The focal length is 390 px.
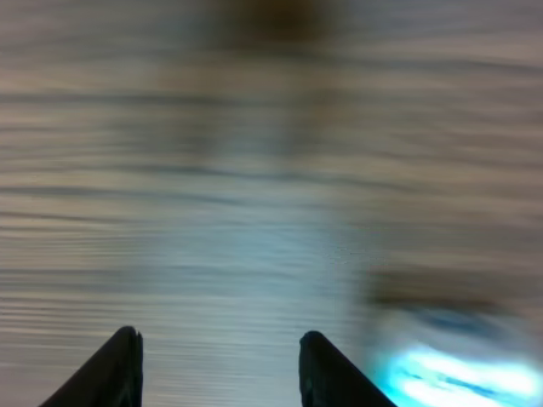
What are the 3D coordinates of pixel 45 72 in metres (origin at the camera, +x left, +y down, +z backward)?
(0.062, -0.036, -0.101)

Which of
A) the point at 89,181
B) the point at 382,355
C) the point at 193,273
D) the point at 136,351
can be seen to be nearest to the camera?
the point at 136,351

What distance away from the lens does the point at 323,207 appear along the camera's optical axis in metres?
0.126

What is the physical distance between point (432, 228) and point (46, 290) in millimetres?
139

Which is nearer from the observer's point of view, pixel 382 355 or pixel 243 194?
pixel 243 194

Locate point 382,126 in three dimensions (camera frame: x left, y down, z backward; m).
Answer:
(-0.031, -0.021, -0.113)

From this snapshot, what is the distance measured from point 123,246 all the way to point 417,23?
110 mm

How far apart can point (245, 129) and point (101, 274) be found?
0.251ft

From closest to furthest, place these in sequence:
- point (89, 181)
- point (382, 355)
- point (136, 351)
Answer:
point (136, 351) < point (89, 181) < point (382, 355)

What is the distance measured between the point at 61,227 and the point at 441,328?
13.9 cm

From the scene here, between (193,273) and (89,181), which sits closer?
(89,181)

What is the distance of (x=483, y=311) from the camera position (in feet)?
0.494

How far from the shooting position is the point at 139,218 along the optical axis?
0.126 m

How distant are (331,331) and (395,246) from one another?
4.4 centimetres

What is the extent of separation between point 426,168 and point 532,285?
0.064 metres

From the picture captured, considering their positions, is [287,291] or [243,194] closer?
[243,194]

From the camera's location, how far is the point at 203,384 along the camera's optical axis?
0.559 ft

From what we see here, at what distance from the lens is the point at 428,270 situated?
0.460 feet

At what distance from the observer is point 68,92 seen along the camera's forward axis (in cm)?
10.4

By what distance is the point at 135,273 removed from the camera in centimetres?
13.8

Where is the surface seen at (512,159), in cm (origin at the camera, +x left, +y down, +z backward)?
(-6.9, -1.3, -12.0)

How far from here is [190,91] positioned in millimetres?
106

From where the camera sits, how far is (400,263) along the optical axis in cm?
13.8
